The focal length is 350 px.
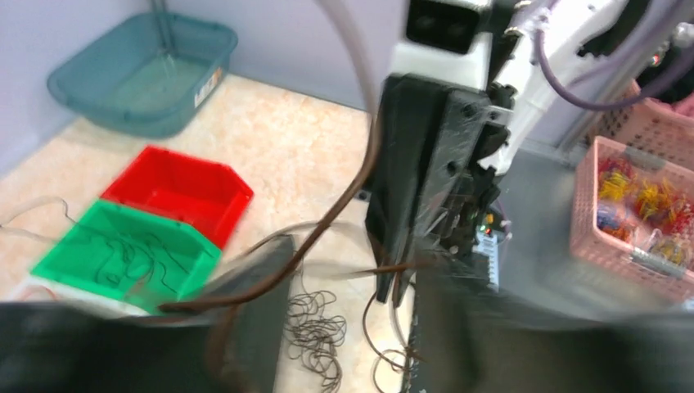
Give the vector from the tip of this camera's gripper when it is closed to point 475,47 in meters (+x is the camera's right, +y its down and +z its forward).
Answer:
(0.065, -0.097, 0.036)

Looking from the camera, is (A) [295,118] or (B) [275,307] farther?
(A) [295,118]

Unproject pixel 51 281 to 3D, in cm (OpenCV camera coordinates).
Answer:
(-35.3, 9.9, 40.9)

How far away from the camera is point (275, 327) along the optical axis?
111 mm

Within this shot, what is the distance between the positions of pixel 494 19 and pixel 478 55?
0.020 m

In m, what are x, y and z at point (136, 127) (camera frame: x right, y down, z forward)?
(-0.394, -0.126, 0.638)

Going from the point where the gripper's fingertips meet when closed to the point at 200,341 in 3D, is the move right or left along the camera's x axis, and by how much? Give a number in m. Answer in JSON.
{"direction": "left", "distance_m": 0.026}

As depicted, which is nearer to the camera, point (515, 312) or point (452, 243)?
point (515, 312)

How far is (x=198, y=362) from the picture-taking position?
59 mm

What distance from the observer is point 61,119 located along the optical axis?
2.198 feet

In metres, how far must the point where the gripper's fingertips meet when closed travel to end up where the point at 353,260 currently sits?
0.440

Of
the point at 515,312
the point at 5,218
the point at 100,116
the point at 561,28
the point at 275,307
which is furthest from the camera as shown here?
the point at 100,116

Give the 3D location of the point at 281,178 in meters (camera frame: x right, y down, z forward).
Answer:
(-0.135, -0.033, 0.665)

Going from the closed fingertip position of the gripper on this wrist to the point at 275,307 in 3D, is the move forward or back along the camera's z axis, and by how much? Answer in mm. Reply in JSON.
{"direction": "back", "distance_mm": 37}

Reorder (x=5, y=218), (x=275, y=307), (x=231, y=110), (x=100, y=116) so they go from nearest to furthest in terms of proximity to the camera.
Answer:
(x=275, y=307) → (x=5, y=218) → (x=100, y=116) → (x=231, y=110)

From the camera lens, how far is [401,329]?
0.522 m

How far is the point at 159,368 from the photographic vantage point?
0.173ft

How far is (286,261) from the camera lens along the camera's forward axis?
0.414 feet

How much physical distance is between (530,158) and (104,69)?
3.111 feet

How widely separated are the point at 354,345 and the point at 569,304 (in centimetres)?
37.1

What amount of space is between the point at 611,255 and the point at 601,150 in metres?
0.263

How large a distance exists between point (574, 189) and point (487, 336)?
84.2 cm

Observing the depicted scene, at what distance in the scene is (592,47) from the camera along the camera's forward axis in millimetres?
425

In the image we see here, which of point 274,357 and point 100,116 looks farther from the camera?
point 100,116

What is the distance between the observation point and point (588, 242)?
61.4 cm

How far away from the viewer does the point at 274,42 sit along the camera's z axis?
32.85 inches

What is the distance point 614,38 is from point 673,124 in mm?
453
